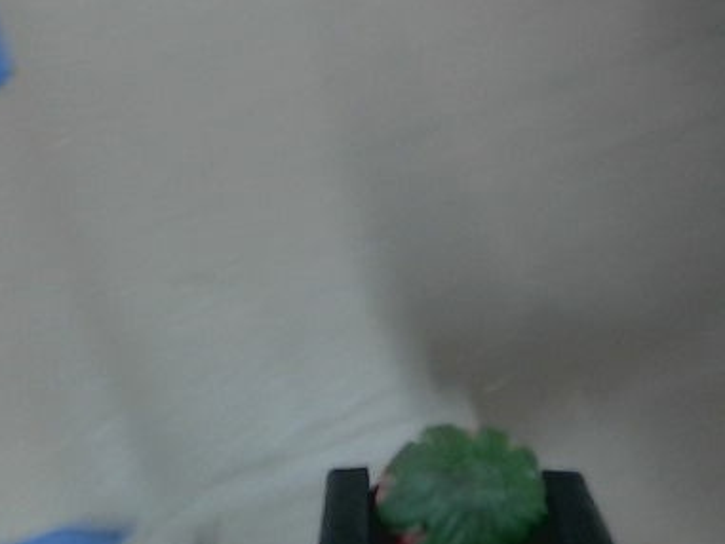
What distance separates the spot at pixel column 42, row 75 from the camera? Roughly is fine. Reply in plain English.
Seen from the camera, the spot at pixel column 42, row 75 lies at a depth of 22 cm.

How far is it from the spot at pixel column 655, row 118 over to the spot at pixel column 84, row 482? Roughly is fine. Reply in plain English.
Between the spot at pixel column 655, row 118 and the spot at pixel column 84, row 482, the distance is 16 cm.

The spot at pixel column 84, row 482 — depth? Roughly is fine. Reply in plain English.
The spot at pixel column 84, row 482 is at a depth of 22 cm.

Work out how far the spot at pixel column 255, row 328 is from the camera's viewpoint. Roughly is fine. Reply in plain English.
The spot at pixel column 255, row 328 sits 22 cm from the camera.

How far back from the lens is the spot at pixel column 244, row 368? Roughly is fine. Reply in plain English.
The spot at pixel column 244, row 368 sits 22 cm from the camera.

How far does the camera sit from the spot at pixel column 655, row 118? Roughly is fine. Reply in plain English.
The range from the camera to the spot at pixel column 655, row 118 is 20 cm.

